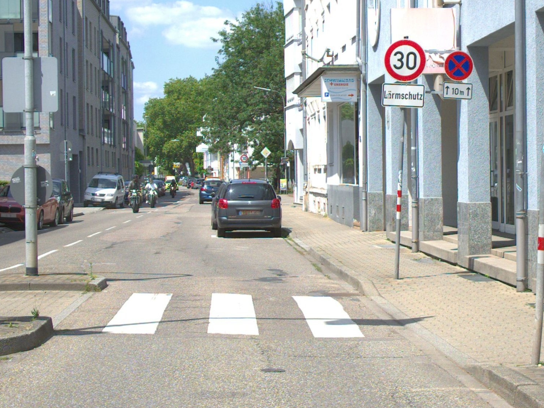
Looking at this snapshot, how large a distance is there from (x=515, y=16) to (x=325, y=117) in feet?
102

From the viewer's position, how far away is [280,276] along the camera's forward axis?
65.2ft

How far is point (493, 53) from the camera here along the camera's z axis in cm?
1870

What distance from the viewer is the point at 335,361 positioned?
10.7 meters

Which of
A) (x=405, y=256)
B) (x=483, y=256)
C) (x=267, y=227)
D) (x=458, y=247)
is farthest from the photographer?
(x=267, y=227)

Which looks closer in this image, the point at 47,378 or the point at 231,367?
the point at 47,378

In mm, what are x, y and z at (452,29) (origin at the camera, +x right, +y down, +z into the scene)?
(2756, -2658, 18973)

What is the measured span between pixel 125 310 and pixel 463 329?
396 cm

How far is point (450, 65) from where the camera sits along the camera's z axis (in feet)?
62.4

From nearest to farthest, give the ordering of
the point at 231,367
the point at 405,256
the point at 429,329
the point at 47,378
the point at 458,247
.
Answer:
1. the point at 47,378
2. the point at 231,367
3. the point at 429,329
4. the point at 458,247
5. the point at 405,256

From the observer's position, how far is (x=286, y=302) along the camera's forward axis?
15.4 m

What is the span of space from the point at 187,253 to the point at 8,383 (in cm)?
1577

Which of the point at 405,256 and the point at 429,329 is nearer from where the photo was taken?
the point at 429,329

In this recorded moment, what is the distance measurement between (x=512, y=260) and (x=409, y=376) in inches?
332

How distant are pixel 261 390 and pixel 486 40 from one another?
412 inches

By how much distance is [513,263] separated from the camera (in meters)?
17.2

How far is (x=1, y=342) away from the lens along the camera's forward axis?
1051 centimetres

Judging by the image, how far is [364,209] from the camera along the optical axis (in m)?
33.1

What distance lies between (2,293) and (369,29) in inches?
671

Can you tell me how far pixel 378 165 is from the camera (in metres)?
30.8

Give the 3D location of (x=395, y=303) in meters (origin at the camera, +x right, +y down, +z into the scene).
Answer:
(1.53, 1.22, 15.38)

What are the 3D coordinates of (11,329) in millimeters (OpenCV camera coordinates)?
(-2334, 1121, 11196)

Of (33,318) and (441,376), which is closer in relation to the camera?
(441,376)
